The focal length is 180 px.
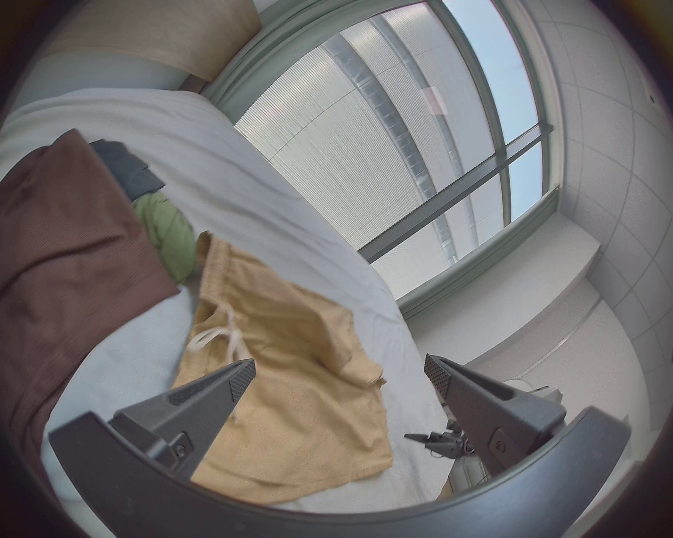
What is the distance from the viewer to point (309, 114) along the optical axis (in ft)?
2.823

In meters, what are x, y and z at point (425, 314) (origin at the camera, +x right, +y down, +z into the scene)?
(1.073, 0.548, 2.019)

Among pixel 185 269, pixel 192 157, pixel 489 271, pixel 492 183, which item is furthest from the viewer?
pixel 489 271

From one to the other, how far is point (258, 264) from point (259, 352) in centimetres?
12.0

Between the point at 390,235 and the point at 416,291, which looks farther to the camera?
the point at 416,291

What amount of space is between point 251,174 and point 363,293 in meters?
0.691

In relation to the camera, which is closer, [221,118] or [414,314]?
[221,118]

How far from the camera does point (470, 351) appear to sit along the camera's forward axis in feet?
5.015

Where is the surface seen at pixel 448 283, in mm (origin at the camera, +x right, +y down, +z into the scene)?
(1222, 160, 1790)

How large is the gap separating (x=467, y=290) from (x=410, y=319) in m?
0.769

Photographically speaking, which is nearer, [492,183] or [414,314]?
[492,183]

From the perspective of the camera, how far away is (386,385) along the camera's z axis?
0.488 m

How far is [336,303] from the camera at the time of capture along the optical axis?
20.97 inches

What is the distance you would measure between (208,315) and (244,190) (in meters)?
0.418

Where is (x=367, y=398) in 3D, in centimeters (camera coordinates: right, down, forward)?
(7.2, 29.9, 36.2)

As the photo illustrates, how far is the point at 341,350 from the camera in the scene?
31.4 centimetres

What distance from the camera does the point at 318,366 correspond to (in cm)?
29.6

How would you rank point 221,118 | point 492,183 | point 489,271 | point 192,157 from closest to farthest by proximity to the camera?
point 192,157
point 221,118
point 492,183
point 489,271

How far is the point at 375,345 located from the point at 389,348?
14.5 centimetres

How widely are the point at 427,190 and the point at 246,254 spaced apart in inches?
61.04

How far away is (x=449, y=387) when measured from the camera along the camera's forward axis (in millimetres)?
67

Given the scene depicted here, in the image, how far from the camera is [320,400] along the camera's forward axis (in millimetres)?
259

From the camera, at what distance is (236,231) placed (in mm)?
345
